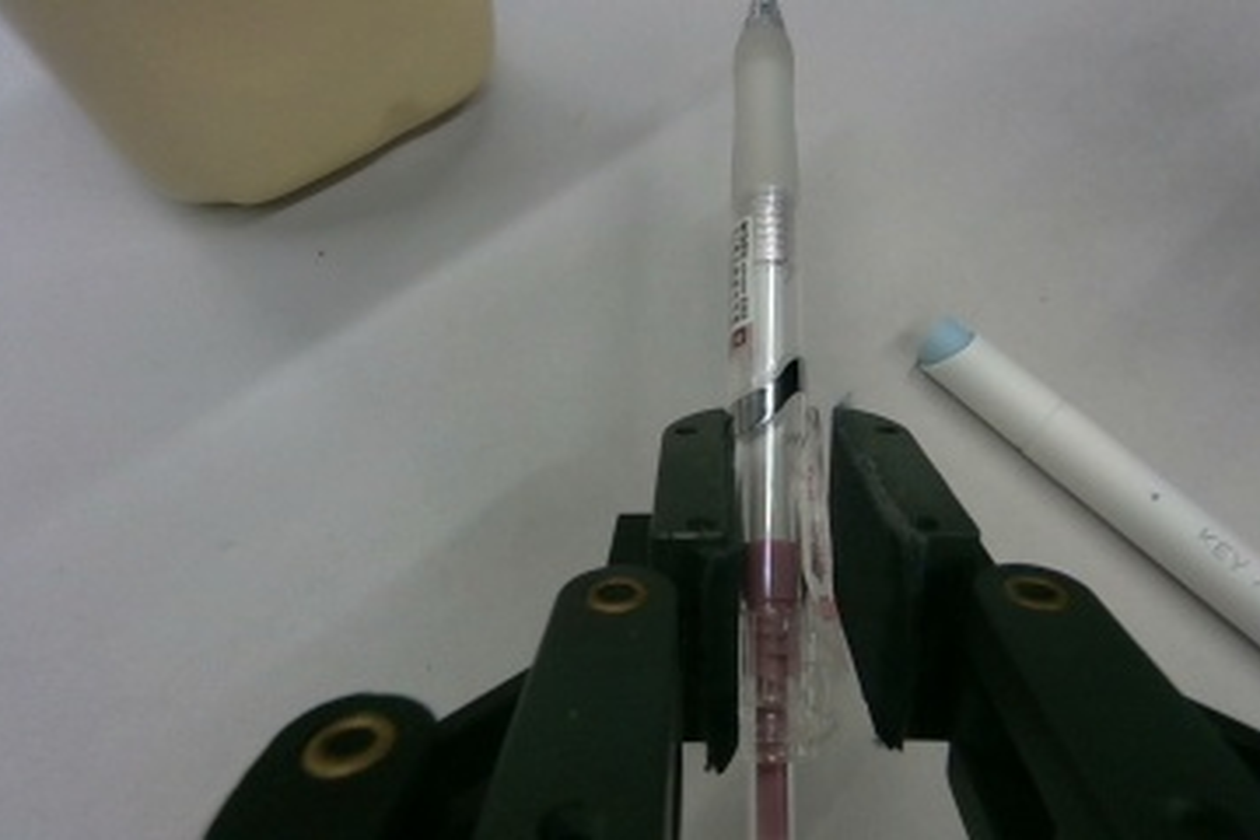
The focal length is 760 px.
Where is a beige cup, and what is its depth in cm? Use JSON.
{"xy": [239, 78], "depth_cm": 13.4}
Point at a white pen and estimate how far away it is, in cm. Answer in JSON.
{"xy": [1149, 516], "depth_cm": 13.7}
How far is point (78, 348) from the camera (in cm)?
14.6
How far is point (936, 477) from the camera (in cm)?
8.4
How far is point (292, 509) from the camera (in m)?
0.135
